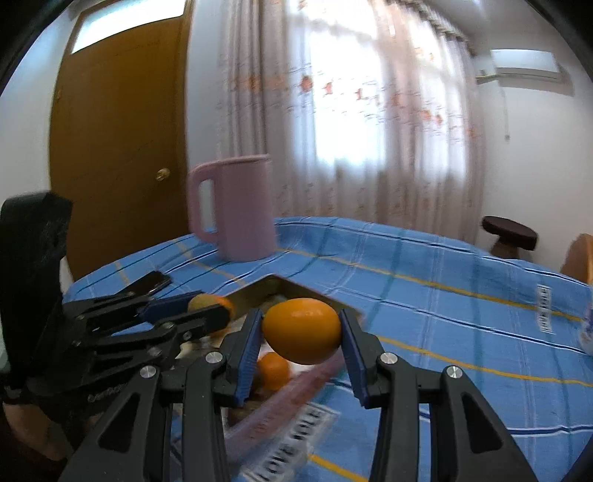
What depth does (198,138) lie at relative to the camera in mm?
896

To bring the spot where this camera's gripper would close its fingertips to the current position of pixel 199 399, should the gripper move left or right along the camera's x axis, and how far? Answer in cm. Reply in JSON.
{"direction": "left", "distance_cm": 3.2}

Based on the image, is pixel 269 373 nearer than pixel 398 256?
Yes

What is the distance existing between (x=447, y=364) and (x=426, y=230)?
1.665 metres

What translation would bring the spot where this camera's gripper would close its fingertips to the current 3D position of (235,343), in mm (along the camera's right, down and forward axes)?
(-28, 1, -41)

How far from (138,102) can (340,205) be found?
4.095 ft

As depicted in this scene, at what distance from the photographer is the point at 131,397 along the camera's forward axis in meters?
0.049

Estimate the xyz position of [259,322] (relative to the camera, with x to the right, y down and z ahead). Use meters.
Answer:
(-0.020, 0.034, 0.111)

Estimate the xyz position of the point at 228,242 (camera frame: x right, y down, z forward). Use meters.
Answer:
(-0.146, -0.026, 0.456)

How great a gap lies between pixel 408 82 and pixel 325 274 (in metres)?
1.533

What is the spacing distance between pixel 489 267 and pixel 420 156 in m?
1.361

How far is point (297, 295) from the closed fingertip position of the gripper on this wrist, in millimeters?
165

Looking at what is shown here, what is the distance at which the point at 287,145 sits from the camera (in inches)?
39.45

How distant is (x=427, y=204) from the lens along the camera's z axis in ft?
4.926

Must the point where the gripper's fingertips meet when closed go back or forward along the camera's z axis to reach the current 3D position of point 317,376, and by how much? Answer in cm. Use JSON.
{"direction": "forward", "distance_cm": 4.1}

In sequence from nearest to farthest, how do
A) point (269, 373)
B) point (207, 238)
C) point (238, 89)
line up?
1. point (269, 373)
2. point (207, 238)
3. point (238, 89)

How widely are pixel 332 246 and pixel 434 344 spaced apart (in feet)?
0.946

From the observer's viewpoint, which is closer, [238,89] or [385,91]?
[238,89]

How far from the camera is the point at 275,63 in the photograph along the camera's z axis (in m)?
0.820

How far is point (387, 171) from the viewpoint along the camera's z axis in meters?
1.292

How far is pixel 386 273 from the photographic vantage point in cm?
38.1

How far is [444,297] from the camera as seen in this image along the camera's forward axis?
30.4 centimetres

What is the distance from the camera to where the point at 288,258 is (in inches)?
18.51

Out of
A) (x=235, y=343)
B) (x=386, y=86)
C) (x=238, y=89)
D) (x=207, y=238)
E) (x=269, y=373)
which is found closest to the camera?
(x=235, y=343)

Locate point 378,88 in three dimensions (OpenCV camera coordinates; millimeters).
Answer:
(496, -1039, 1076)

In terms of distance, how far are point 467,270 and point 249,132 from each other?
0.968 m

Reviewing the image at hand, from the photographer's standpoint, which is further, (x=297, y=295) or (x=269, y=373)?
(x=297, y=295)
